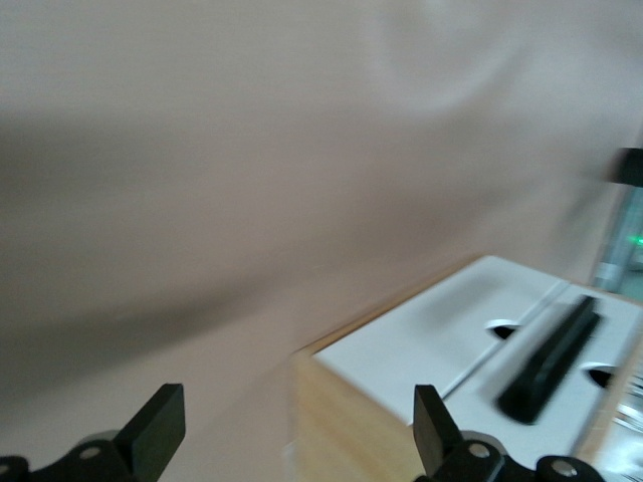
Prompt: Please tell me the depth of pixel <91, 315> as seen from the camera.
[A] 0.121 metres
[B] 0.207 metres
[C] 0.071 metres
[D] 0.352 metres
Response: B

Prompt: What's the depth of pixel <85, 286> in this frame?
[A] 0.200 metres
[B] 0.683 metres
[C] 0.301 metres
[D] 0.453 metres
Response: A

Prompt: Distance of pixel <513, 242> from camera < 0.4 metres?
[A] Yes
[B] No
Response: B

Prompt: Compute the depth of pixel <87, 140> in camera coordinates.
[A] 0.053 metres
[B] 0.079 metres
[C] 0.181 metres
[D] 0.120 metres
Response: C

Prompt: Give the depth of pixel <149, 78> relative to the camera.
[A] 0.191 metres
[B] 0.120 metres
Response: A

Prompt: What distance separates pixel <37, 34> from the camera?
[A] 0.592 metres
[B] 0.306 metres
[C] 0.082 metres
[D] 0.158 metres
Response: D

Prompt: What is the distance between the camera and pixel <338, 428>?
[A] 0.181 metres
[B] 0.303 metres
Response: B

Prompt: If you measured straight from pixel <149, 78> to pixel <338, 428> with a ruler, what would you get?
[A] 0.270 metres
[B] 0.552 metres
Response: A

